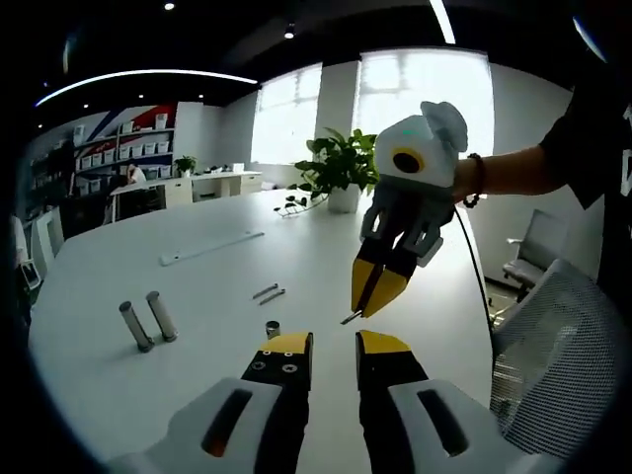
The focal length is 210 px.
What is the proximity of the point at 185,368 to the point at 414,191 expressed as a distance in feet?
1.000

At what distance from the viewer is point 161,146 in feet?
10.695

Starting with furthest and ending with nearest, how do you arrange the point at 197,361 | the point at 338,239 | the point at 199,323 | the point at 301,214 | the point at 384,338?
the point at 301,214 → the point at 338,239 → the point at 199,323 → the point at 197,361 → the point at 384,338

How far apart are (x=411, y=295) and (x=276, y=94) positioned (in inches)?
171.97

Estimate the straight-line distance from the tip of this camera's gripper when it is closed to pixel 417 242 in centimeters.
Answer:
10.8

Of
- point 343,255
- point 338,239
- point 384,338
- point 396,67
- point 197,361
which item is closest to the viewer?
point 384,338

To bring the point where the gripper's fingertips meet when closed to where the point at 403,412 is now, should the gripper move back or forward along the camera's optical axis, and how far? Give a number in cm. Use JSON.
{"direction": "back", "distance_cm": 7.3}

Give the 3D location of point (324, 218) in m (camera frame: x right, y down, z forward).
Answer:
(-0.017, -0.079, 0.767)

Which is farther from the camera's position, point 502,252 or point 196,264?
point 502,252

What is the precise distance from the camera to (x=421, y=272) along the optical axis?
1.410 feet

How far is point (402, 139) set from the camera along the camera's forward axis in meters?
0.139

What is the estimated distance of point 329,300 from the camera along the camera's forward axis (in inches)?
12.51

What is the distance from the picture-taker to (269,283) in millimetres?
342

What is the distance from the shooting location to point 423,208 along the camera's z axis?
17.7 centimetres

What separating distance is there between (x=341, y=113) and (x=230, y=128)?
3.314m

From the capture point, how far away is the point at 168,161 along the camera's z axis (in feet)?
11.580

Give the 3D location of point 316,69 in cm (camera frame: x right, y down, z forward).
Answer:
(-21.4, -290.4, 267.9)

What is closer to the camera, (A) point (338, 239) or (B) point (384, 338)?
(B) point (384, 338)

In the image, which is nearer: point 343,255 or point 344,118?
point 343,255

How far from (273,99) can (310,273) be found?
4.275m

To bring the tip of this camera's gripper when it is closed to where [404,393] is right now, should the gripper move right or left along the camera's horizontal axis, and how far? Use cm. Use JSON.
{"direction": "right", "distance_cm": 2.1}

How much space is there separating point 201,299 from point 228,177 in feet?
11.339

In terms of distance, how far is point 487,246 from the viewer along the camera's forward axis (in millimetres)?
1866

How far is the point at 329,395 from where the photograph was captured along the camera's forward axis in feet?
0.539

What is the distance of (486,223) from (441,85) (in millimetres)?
1742

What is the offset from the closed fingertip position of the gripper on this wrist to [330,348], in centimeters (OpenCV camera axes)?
(-0.2, 7.0, 11.1)

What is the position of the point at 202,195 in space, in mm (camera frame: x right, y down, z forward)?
(-2660, -955, 3764)
